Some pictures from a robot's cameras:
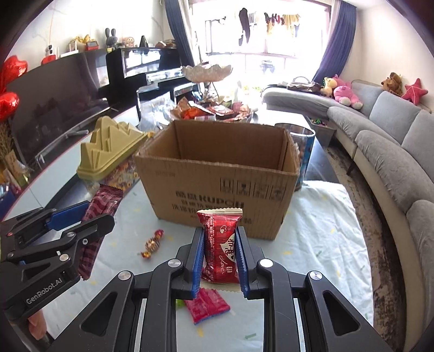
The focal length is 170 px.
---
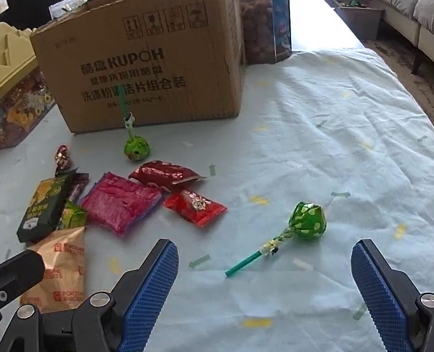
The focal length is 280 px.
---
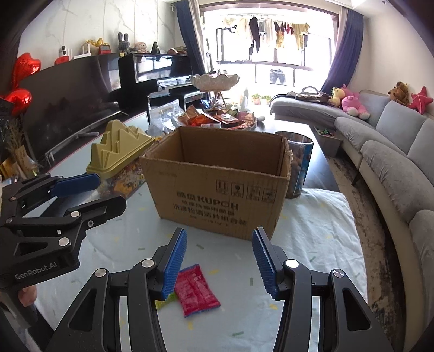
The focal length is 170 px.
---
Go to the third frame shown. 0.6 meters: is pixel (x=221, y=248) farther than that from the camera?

nope

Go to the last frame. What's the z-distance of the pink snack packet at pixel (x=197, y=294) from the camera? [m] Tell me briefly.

About 0.202 meters.

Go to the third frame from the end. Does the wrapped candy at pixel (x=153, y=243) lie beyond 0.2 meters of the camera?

yep

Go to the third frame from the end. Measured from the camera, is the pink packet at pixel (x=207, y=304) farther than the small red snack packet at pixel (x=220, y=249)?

yep

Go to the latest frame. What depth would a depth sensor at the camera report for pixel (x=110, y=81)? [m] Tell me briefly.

About 1.319 meters.

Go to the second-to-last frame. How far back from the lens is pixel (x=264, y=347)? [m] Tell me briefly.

0.140 meters from the camera.

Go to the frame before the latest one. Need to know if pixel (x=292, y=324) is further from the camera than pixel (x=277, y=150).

nope

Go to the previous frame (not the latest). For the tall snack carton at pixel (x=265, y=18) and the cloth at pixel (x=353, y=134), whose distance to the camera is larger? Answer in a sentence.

That would be the tall snack carton.

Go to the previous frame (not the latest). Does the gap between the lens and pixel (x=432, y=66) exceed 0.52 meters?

yep

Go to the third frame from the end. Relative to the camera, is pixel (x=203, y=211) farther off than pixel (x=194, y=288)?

yep

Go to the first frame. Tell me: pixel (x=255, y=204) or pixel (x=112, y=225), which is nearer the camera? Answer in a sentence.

Pixel (x=112, y=225) is closer.

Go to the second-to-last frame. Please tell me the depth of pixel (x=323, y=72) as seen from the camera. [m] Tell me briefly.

Roughly 0.348 meters from the viewpoint.

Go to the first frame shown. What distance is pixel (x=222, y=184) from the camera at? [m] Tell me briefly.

Somewhere near 0.211 meters.

